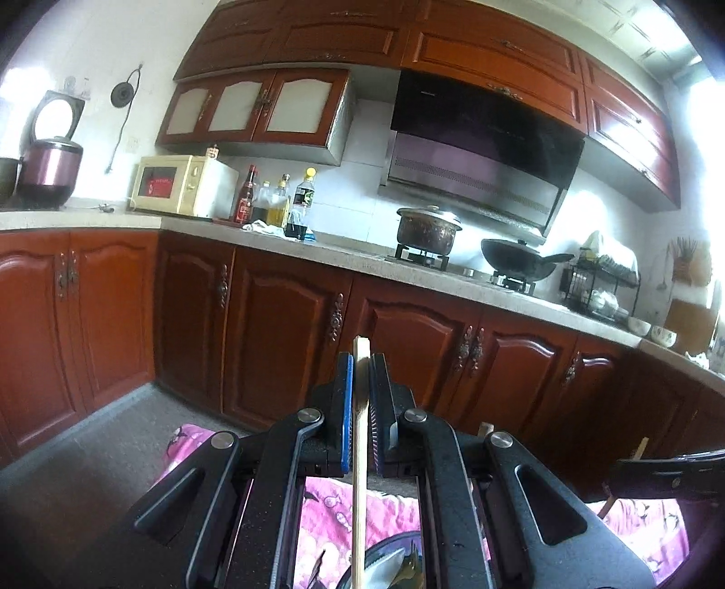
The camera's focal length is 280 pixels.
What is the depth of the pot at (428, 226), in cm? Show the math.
Physical span ≈ 20.6 cm
Edges: (400, 220), (455, 235)
Span in the image = √((455 − 400)² + (235 − 220)²) = 57 px
Distance = focal length × physical span / span in the image = 280 × 20.6 / 57 = 101.2 cm
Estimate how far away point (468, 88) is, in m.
0.857
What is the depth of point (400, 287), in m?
0.800
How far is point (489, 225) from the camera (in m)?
1.252
